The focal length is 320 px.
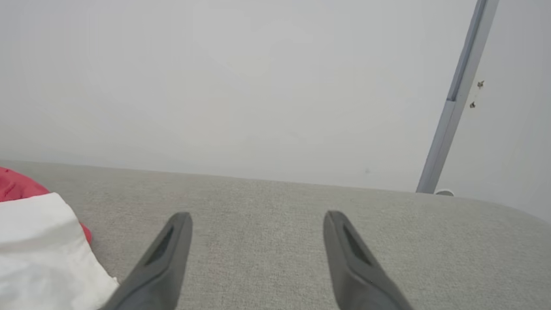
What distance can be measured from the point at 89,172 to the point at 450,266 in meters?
0.447

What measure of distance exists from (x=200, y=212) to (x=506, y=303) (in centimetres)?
29.8

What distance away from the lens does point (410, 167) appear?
25.08 inches

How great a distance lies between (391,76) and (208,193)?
0.367 m

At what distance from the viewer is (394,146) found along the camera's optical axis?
61.8 centimetres

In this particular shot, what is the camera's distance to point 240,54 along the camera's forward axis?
1.757ft

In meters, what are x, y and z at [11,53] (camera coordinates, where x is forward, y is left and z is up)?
(0.517, 0.455, 0.175)

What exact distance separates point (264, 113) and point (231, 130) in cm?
6.8

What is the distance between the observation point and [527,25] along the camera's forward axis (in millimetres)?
568

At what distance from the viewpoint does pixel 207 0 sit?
1.635 ft

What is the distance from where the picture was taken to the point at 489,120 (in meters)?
0.642

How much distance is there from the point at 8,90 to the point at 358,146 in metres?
0.648

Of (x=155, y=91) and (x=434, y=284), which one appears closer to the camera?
(x=434, y=284)

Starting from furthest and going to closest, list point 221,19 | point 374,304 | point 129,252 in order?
1. point 221,19
2. point 129,252
3. point 374,304

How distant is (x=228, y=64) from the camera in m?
0.541

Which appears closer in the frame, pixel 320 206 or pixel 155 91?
pixel 320 206

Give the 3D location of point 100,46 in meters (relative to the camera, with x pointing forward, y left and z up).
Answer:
(0.520, 0.292, 0.181)

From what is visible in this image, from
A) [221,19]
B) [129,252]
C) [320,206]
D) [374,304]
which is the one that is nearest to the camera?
[374,304]

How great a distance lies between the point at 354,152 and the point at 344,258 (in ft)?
1.807

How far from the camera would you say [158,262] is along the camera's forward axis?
0.082m

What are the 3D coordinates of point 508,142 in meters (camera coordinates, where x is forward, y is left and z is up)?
(0.661, -0.451, 0.024)

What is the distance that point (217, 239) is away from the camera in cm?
31.2
